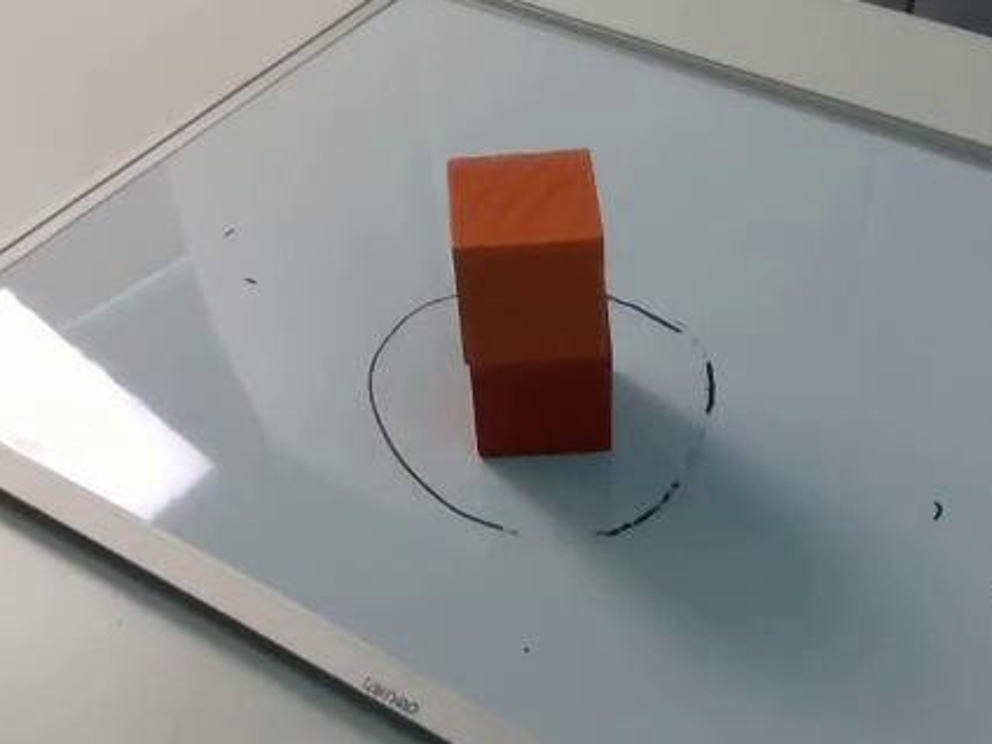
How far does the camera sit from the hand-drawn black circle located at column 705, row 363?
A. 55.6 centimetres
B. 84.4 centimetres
A. 55.6 centimetres
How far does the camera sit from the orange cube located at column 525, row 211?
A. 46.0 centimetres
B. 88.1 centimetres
A. 46.0 centimetres
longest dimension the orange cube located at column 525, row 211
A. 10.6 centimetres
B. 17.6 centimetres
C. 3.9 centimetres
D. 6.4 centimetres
A. 10.6 centimetres
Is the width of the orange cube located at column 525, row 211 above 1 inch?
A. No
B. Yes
B. Yes
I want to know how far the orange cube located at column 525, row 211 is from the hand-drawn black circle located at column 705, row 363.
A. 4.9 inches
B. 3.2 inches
A. 4.9 inches
